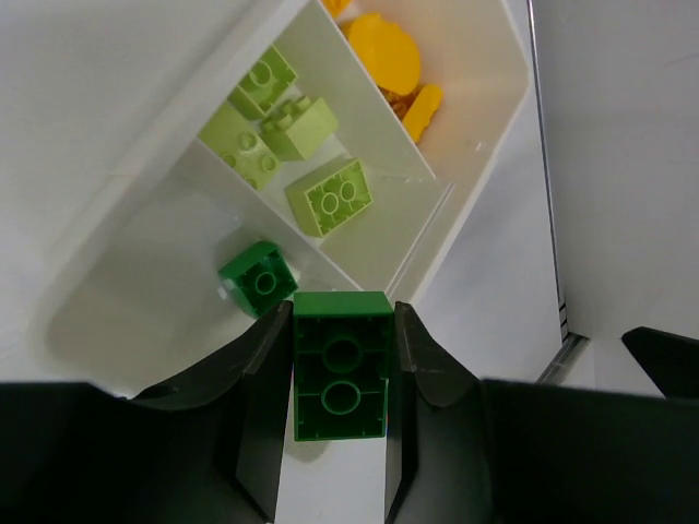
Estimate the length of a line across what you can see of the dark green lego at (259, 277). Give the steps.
Real size ≈ 3.5 cm
Edges: (232, 296), (284, 261)
Size in pixels = √((284 - 232)² + (296 - 261)²) = 63 px
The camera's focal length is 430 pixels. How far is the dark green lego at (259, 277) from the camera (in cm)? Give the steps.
Depth = focal length · real size / size in pixels = 430 · 3.5 / 63 = 23.9 cm
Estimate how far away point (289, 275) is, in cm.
25.2
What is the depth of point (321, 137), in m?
0.236
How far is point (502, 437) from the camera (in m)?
0.035
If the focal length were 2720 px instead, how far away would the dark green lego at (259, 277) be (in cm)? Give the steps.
Depth = focal length · real size / size in pixels = 2720 · 3.5 / 63 = 151.1 cm
